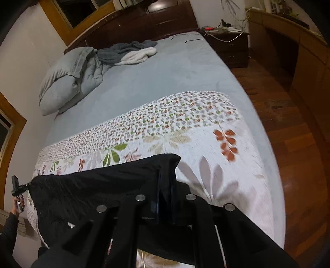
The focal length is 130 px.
**Give the depth of the grey-blue sheet at x=156, y=74 relative to the camera. Report lengths in cm.**
61.7 centimeters

**In this picture, how far from the camera is the crumpled grey-white blanket at x=132, y=51 in cm?**
85.7 centimeters

**Say whether the pants at x=99, y=186 sits closer to the lens than the spot at pixel x=241, y=64 does.**
yes

**I want to know how far the folded grey duvet at x=68, y=75 is from the camera. Report lengths in cm.**
70.6 centimeters

**How far is the spot at pixel x=253, y=182 from me, looking through this camera in cm?**
22.0 centimeters

